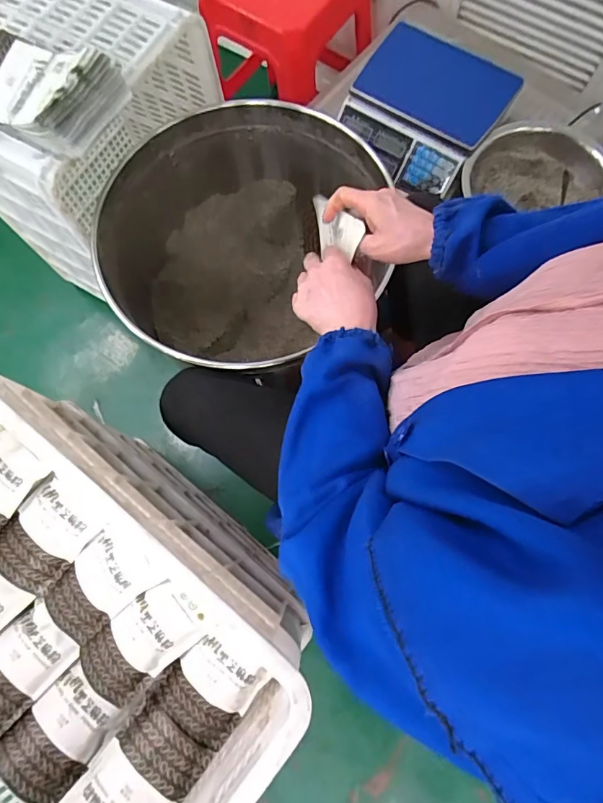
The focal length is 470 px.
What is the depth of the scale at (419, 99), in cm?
89.9
